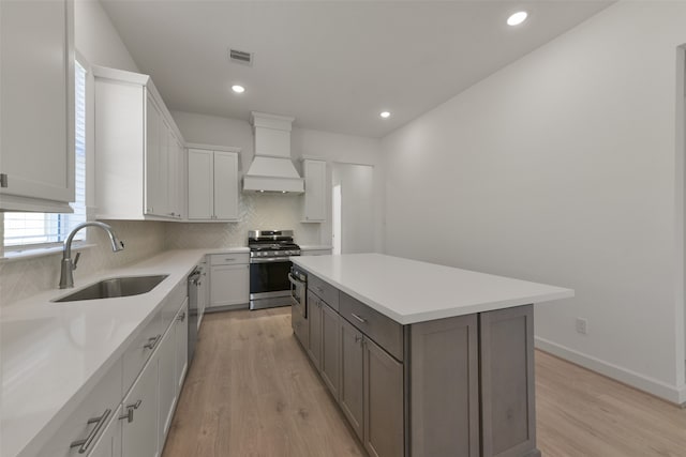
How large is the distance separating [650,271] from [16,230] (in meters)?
3.97

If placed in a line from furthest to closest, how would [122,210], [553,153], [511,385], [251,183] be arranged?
1. [251,183]
2. [553,153]
3. [122,210]
4. [511,385]

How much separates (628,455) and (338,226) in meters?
5.37

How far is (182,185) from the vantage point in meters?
3.64

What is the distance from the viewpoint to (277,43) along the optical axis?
8.54ft

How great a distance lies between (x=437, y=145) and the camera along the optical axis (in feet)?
13.2

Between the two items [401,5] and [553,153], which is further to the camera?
[553,153]

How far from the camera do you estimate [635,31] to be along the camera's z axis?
207 cm

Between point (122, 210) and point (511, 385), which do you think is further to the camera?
point (122, 210)

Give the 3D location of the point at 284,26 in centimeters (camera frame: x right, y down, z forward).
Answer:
(-52, -181, 239)

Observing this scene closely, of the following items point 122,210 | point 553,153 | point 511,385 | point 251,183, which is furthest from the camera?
point 251,183

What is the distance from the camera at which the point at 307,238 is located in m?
4.94

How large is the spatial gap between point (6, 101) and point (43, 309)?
859 millimetres

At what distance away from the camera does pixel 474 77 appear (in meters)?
3.25

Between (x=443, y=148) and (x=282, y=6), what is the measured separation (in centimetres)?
271

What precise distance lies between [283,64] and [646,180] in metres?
3.42

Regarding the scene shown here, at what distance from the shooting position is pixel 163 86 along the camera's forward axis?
3.37 m

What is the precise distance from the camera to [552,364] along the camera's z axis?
95.8 inches

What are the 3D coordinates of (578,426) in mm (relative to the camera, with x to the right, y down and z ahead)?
(1479, 1246, 1676)

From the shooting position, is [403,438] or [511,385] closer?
[403,438]

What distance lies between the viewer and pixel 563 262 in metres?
2.50

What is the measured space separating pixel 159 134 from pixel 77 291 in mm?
1522

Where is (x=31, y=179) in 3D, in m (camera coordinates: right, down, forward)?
(-1.01, -0.16, 0.86)
